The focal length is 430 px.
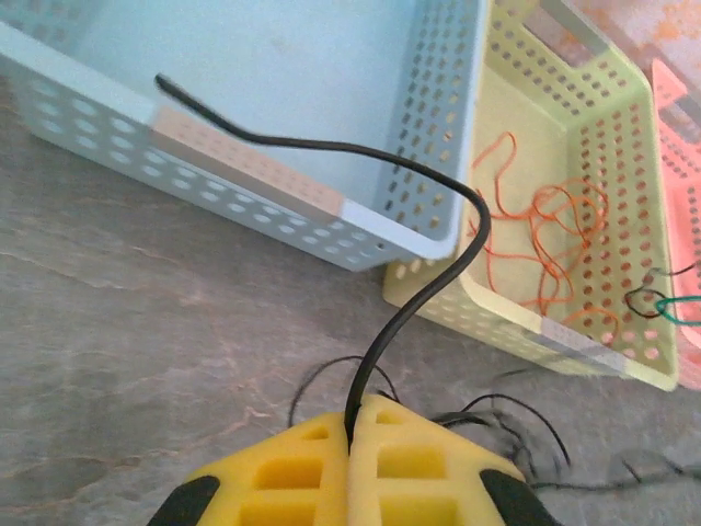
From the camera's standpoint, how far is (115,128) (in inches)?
6.96

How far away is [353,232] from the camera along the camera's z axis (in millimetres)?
219

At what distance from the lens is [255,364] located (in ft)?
0.77

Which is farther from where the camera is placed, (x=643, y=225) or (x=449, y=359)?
(x=643, y=225)

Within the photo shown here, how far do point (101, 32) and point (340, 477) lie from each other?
26.6 cm

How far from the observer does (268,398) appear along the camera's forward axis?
23.3 cm

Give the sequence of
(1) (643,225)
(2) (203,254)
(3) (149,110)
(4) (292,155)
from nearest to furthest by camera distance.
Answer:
1. (3) (149,110)
2. (2) (203,254)
3. (4) (292,155)
4. (1) (643,225)

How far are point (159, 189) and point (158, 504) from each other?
153 mm

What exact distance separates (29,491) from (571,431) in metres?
0.36

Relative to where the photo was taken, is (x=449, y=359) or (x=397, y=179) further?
(x=449, y=359)

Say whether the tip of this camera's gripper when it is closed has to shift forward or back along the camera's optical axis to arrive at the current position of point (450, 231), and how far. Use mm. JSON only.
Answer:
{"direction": "forward", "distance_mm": 120}

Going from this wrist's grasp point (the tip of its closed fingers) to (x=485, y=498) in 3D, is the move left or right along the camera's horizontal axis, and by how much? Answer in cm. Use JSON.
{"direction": "right", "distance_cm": 1.7}

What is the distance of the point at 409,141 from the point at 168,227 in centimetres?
16.3

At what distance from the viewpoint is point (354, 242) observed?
23.0 centimetres

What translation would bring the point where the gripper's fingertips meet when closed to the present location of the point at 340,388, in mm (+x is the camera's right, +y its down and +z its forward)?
(-4, 39, 162)

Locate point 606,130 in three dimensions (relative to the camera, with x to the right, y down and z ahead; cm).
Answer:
(25.6, -13.0, 41.9)

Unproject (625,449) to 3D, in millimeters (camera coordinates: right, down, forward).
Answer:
(250, 166, 381)

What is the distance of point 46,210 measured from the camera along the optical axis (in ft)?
0.66

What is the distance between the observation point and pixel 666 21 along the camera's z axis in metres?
0.46

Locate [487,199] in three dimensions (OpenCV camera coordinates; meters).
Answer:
(0.120, -0.054, 0.362)

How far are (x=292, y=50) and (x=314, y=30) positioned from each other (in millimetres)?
31

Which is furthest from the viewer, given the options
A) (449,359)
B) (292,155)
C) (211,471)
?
(449,359)

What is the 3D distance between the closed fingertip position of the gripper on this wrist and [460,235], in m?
0.15

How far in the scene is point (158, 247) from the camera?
22.3cm

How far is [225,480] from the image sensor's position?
6.3 cm

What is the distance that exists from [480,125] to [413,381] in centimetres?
23.7
